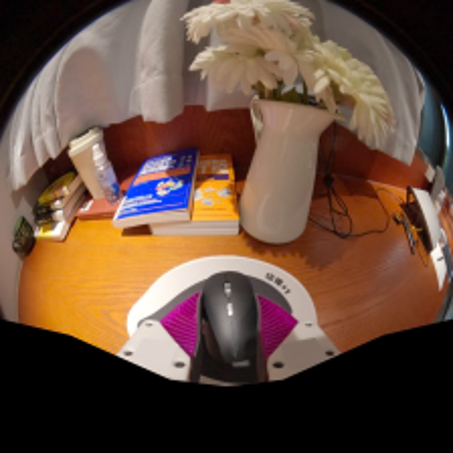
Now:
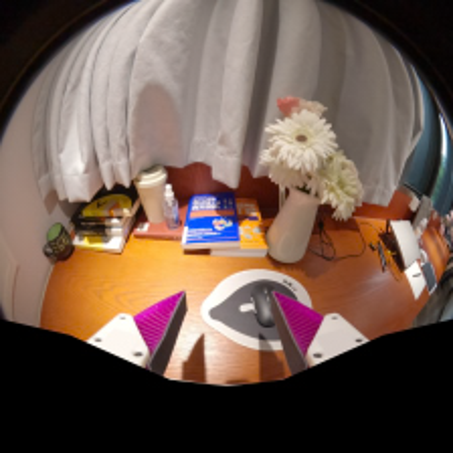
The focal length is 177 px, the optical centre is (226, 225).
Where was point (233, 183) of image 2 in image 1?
[161, 113]
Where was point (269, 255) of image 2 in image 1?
[245, 232]
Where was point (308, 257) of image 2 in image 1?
[311, 235]
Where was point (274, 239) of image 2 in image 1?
[249, 204]
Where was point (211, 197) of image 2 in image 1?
[167, 157]
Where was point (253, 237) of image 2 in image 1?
[217, 203]
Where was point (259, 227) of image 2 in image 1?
[229, 188]
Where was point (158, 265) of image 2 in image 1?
[93, 253]
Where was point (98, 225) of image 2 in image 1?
[47, 211]
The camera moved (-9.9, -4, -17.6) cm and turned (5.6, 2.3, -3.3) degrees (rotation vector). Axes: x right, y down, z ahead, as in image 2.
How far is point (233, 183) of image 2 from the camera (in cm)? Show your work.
Match in image 1: (161, 113)
Lens distortion: too large to triangulate
Depth by eye ≈ 37.0 cm
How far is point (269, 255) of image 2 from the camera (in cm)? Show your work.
Match in image 1: (245, 232)
Lens distortion: small
Corrected for the turn = (245, 232) rotated by (-5.6, -2.3, 3.3) degrees = (237, 250)
Disparity in x = 237 - 269 = -32 px
Pixels from centre = 237 - 226 = 11 px
Depth = (focal length × move right - pixels from centre × move ahead) / disparity = (177 × (-9.9) - 11 × (-17.6)) / (-32) = (-1752.3 - (-193.6)) / (-32) = -1558.7 / (-32) = 48.7 cm
